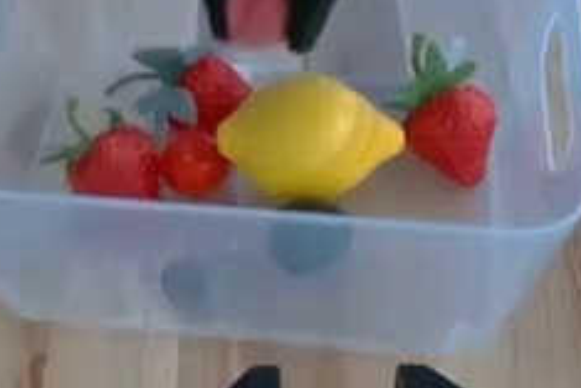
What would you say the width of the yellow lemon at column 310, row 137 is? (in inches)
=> 1.8
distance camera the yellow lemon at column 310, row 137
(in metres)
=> 0.267
